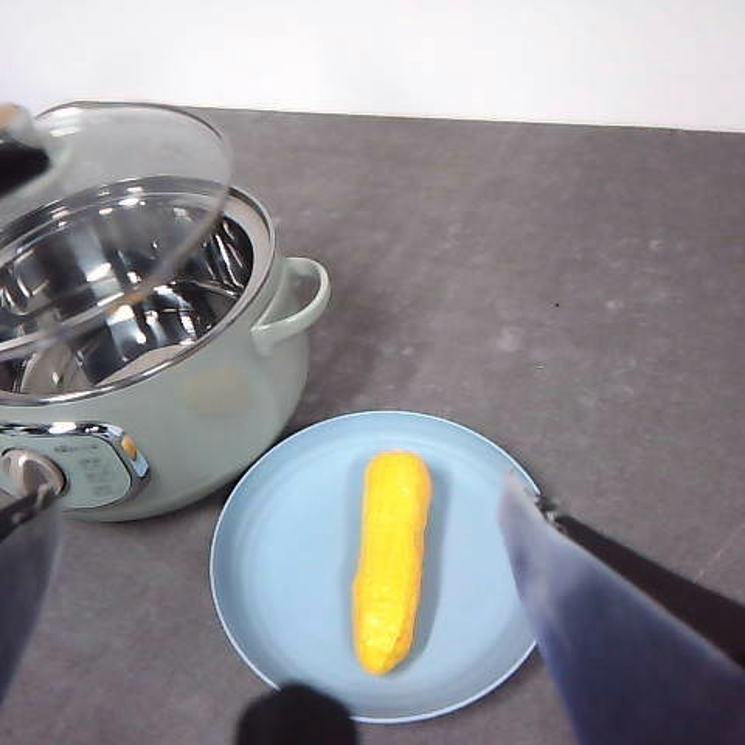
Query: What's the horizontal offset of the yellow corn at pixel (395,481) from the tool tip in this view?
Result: right: 6.5 centimetres
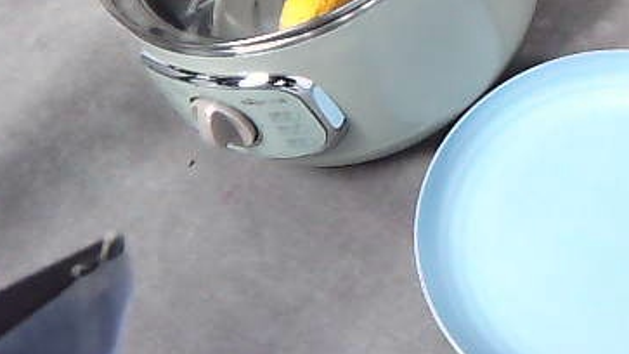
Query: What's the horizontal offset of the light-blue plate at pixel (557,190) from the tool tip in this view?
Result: right: 8.2 centimetres
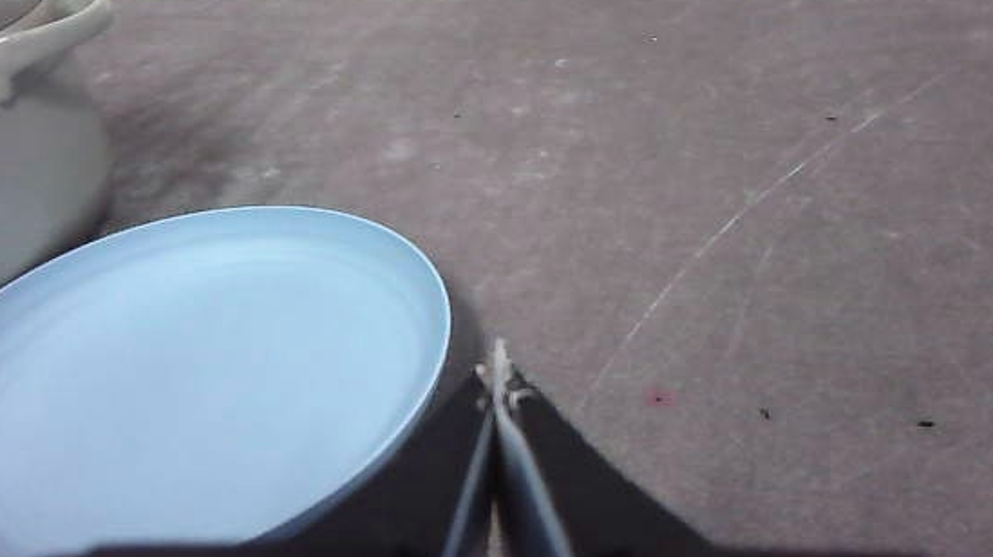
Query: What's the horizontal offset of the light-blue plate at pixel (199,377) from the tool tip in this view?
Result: left: 11.4 centimetres
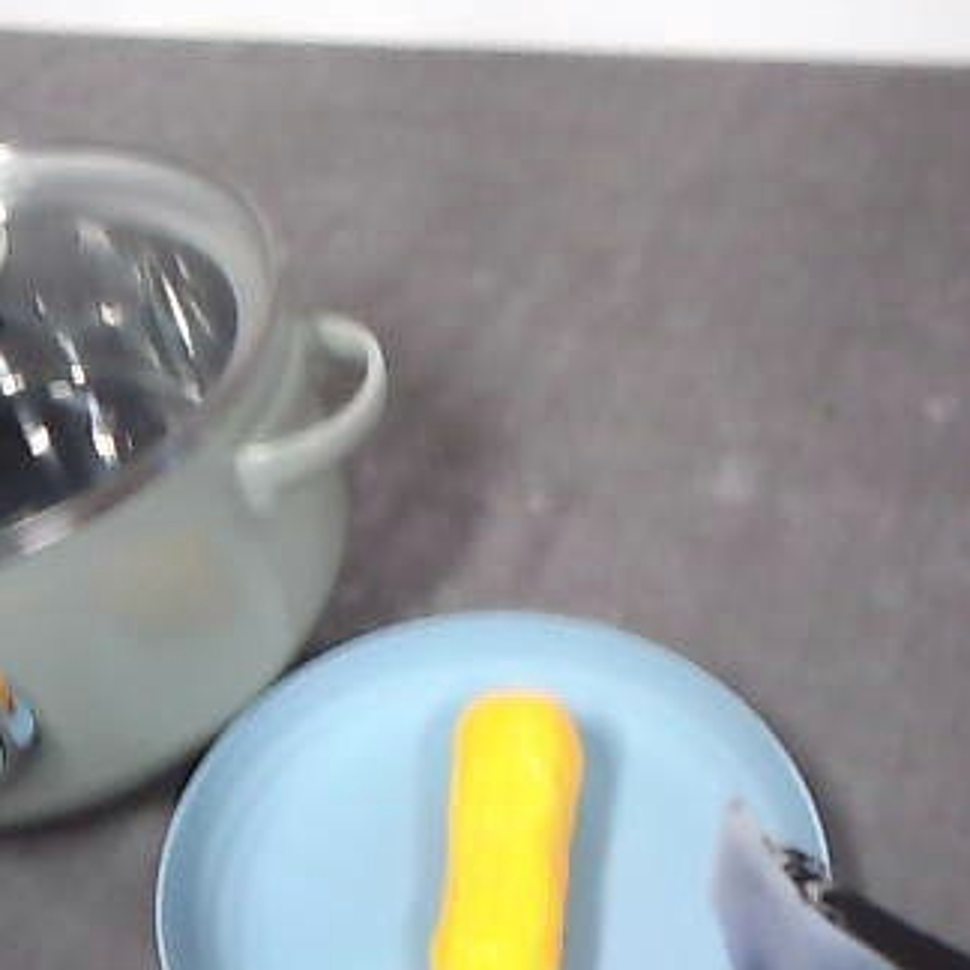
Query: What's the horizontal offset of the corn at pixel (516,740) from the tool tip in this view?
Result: right: 6.5 centimetres
